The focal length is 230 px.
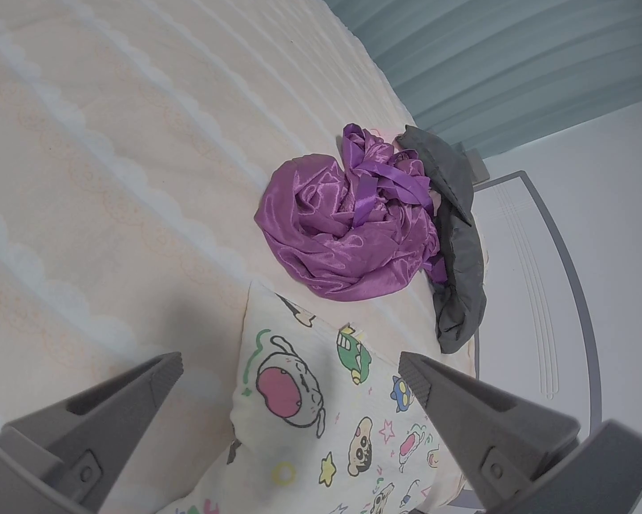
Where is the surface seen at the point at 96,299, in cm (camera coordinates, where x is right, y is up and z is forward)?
(-11.0, -2.3, 8.1)

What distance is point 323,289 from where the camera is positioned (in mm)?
193

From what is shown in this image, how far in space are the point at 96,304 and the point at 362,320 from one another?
0.233 metres

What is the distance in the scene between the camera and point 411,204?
0.323m

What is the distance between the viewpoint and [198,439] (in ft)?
0.331

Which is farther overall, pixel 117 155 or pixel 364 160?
pixel 364 160

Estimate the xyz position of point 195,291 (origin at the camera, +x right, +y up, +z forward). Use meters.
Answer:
(-0.074, -0.021, 0.124)

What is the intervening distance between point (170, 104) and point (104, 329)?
160 millimetres

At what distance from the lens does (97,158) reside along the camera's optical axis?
0.290 feet

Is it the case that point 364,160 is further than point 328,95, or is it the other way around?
point 328,95

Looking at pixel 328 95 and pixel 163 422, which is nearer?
pixel 163 422

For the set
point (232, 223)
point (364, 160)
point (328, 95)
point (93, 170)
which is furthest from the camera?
point (328, 95)

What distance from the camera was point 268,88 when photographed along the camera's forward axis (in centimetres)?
21.9

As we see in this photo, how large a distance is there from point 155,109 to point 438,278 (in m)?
0.526

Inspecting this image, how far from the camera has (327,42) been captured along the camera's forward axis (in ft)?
1.440

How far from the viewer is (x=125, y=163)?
4.01 inches

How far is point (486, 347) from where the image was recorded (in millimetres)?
738

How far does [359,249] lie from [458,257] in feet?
0.901

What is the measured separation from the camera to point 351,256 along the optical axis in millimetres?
212

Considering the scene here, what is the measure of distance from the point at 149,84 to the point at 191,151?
0.067m

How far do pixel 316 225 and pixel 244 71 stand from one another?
0.191 m

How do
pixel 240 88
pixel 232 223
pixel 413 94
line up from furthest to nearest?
pixel 413 94
pixel 240 88
pixel 232 223

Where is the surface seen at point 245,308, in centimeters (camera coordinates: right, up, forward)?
(-5.0, -3.5, 14.8)
